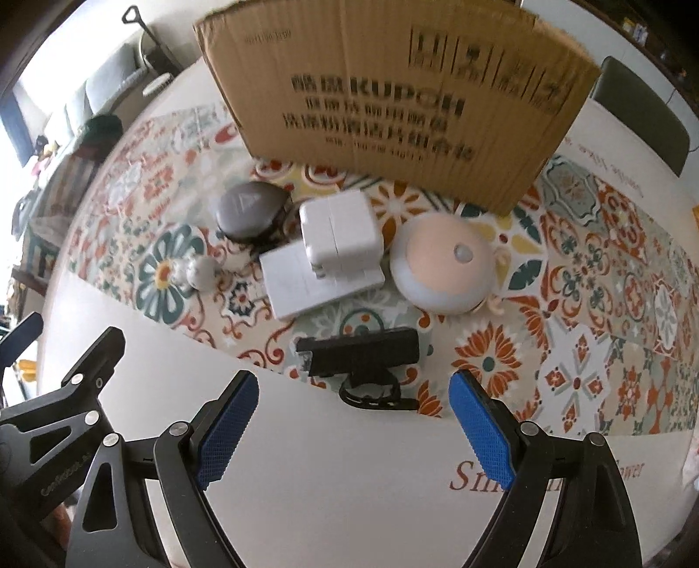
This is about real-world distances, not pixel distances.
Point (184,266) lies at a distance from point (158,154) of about 22.7 centimetres.
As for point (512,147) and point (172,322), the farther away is point (172,322).
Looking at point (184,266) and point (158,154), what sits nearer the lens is point (184,266).
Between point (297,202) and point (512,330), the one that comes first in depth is point (512,330).
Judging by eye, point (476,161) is 14.3 centimetres from the camera.
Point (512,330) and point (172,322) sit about 26.8 centimetres from each other.
